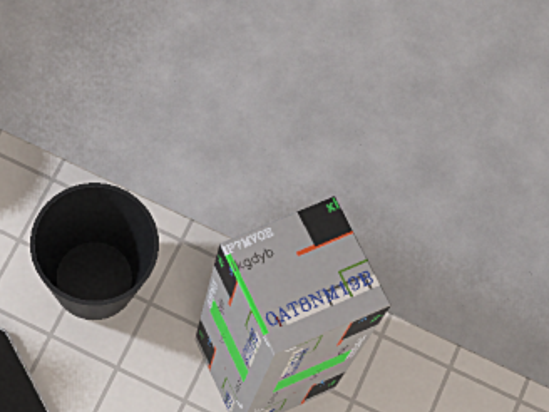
[request] Tell me how far it is between the spot at pixel <308, 372> and the cup at <94, 248>. Use centimeters.
[reply] 19.7
[request] Tell me how far it is between the box at <287, 312> and the spot at pixel <343, 345>. Use centimeters.
[reply] 7.1
[request] Tell me how far it is between the spot at pixel <161, 181> and the spot at pixel <297, 357>. Use centimeters.
[reply] 113.1
[request] Tell me how far it is between the spot at pixel <424, 64> and the spot at pixel <238, 382>. Use centimeters.
[reply] 119.0
[request] Would the spot at pixel <343, 345> be more than 200 cm from the camera in this shot? Answer yes or no.
[reply] No.
[request] distance camera the cup at <94, 248>
Use centimeters.
[reply] 99.9
